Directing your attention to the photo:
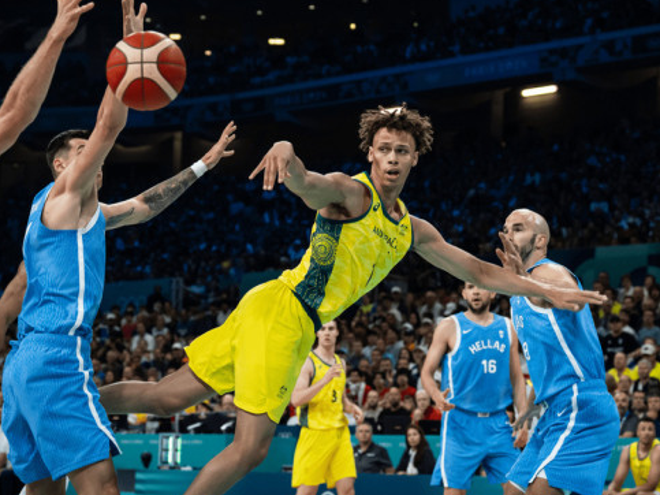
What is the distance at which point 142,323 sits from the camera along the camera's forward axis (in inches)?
954

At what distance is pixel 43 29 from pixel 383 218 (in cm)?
3816

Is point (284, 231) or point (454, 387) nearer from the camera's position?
point (454, 387)

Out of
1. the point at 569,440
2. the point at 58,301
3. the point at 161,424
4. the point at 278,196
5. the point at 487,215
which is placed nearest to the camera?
the point at 58,301

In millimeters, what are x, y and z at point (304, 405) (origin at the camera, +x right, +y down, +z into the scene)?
(-282, 1716, 12197)

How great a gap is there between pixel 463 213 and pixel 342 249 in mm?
21657

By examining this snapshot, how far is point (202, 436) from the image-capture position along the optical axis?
1522 cm

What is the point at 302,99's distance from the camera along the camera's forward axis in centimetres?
3381

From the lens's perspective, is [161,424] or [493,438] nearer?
[493,438]

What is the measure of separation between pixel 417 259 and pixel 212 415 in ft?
32.8

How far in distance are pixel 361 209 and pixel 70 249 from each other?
1.63 meters

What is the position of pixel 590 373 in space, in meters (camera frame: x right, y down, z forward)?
(1.67, 0.81, 7.16)

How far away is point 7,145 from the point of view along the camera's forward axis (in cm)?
488

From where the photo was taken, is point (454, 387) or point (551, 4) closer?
point (454, 387)

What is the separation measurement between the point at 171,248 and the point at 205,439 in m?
18.6

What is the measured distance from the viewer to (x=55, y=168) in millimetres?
6513

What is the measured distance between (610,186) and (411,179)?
287 inches

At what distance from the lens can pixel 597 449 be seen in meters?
6.96

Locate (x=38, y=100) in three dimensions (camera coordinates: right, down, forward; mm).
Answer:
(-1271, -641, 4946)

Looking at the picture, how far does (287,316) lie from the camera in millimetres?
6420

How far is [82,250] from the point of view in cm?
578

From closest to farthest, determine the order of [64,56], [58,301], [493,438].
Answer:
[58,301]
[493,438]
[64,56]

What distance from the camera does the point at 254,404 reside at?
6.23 meters
